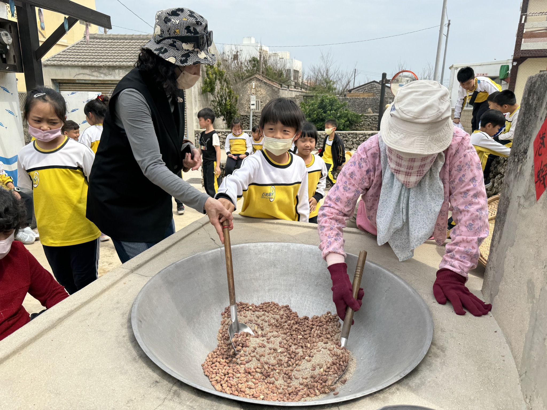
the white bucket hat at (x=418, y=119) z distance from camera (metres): 1.70
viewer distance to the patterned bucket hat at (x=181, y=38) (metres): 1.97
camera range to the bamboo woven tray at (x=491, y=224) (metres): 2.49
